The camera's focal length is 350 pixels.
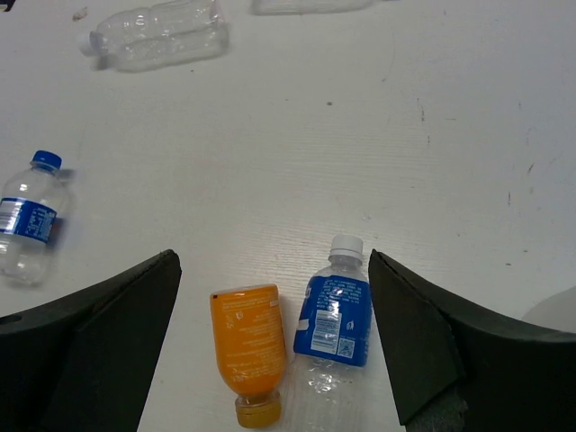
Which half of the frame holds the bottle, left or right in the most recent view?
left
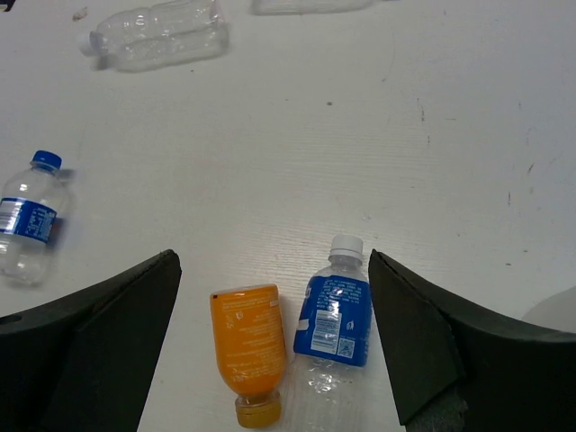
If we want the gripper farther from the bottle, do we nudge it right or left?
right
